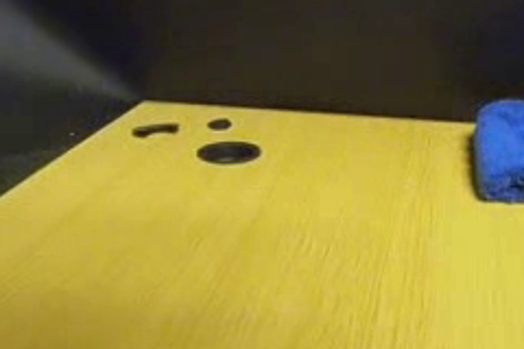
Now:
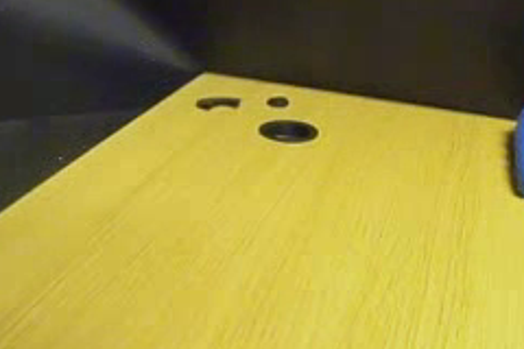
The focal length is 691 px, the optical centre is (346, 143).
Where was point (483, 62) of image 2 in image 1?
[434, 64]
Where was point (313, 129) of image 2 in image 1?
[256, 149]
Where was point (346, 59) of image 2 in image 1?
[289, 74]
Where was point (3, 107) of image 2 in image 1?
out of view
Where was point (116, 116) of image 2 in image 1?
[52, 151]
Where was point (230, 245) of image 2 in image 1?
[161, 274]
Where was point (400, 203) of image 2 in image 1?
[353, 216]
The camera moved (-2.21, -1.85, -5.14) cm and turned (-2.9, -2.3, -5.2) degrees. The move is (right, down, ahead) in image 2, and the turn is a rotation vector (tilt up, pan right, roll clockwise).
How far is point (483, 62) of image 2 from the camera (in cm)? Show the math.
Same point in image 1: (434, 64)
Lens distortion: too large to triangulate
Depth by eye ≈ 69.2 cm
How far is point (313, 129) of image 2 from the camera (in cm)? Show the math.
Same point in image 1: (256, 149)
Lens distortion: small
With the camera's turn undone = (256, 149) rotated by (2.9, 2.3, 5.2) degrees = (285, 107)
Parallax in x = 285 - 313 = -28 px
Pixels from centre = 285 - 346 = -61 px
Depth = (focal length × move right - pixels from centre × move ahead) / parallax = (691 × (-2.21) - (-61) × (-5.14)) / (-28) = (-1527.11 - 313.54) / (-28) = -1840.65 / (-28) = 65.7 cm
